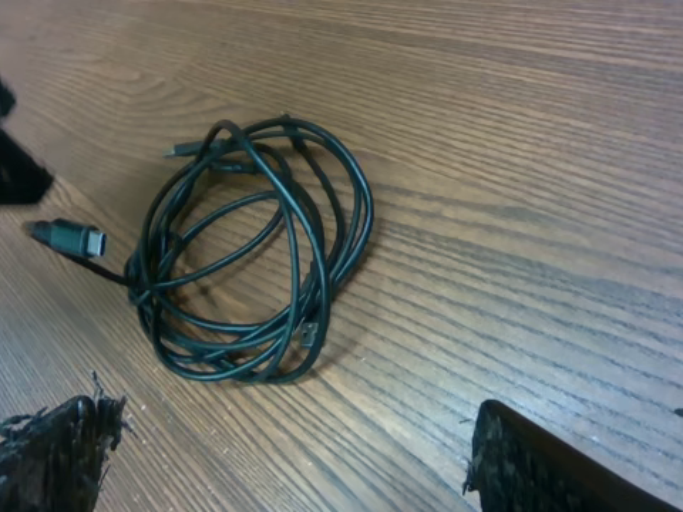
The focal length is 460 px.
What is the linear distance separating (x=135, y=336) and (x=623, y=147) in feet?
0.97

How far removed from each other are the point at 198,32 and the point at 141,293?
0.26 m

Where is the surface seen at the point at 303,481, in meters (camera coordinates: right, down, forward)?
(-0.019, 0.108, 0.221)

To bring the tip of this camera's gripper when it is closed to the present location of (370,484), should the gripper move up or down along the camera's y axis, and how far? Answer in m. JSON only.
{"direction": "down", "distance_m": 0.069}

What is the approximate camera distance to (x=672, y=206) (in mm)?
218

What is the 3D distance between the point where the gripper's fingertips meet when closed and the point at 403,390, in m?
0.14

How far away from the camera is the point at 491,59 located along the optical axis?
0.931ft

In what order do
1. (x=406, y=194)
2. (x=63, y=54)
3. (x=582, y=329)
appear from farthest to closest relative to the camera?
(x=63, y=54), (x=406, y=194), (x=582, y=329)

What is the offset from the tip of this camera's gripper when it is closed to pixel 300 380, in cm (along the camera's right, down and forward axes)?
(-1.2, 3.1, 14.7)

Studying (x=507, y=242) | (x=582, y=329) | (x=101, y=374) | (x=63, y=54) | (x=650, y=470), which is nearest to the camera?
(x=650, y=470)

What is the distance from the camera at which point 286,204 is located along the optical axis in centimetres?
26.5

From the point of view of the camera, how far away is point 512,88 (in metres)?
0.27

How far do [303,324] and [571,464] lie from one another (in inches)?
7.25

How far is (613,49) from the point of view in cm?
25.9

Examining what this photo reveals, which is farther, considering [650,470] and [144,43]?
[144,43]

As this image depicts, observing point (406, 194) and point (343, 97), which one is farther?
point (343, 97)

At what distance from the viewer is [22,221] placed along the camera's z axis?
39.0 cm

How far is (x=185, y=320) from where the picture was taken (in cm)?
26.9

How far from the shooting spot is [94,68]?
454 mm

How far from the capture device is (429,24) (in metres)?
0.31

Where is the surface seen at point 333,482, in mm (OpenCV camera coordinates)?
(-4, 106, 216)

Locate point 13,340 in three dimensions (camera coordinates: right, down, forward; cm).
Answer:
(-25.3, 6.5, 33.0)

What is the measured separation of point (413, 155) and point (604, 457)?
0.17 meters

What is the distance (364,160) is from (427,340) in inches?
4.63

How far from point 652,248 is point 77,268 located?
0.36 metres

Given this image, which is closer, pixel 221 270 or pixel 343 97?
pixel 221 270

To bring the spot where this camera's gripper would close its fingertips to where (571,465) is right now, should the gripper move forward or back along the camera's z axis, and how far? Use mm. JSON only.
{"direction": "back", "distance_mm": 24}
